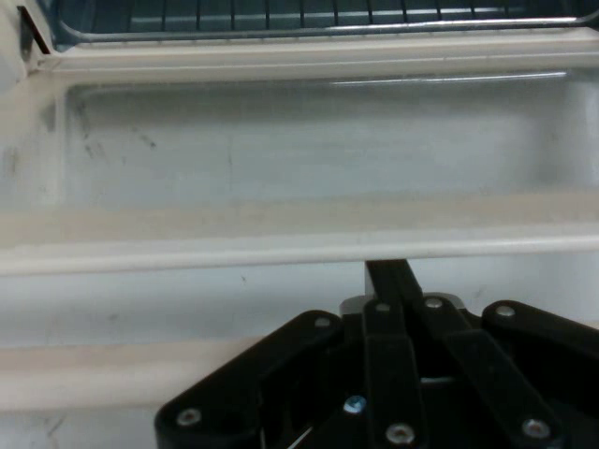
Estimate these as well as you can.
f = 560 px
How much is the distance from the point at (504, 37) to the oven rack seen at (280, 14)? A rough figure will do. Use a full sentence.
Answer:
Measured point to point, the point at (504, 37) and the oven rack seen at (280, 14) are 17 centimeters apart.
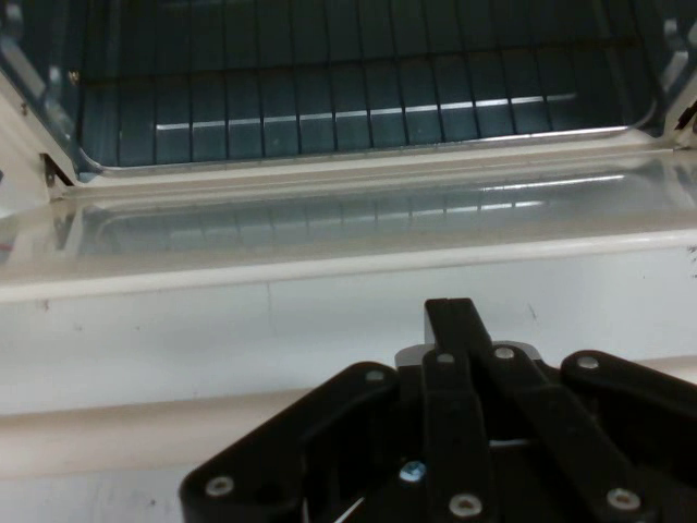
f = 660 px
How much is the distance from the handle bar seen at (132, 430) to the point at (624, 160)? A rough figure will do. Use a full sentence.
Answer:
Measured point to point, the handle bar seen at (132, 430) and the point at (624, 160) are 36 centimeters apart.
